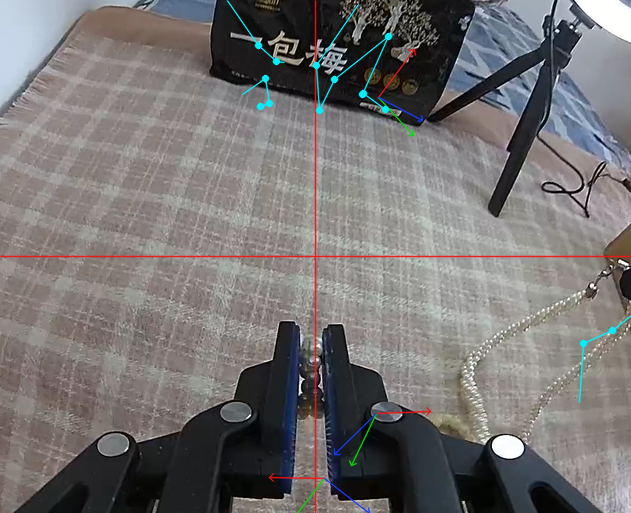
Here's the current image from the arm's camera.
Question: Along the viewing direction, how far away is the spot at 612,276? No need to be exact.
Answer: roughly 364 millimeters

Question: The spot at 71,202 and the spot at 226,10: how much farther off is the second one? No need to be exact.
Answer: roughly 65 millimeters

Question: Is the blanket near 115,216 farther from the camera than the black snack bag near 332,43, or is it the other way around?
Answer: the black snack bag

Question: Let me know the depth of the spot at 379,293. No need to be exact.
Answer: roughly 264 millimeters

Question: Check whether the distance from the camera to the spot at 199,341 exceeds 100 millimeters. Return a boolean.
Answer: true

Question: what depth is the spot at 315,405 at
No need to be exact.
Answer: roughly 109 millimeters

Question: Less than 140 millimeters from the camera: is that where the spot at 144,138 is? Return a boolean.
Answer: false

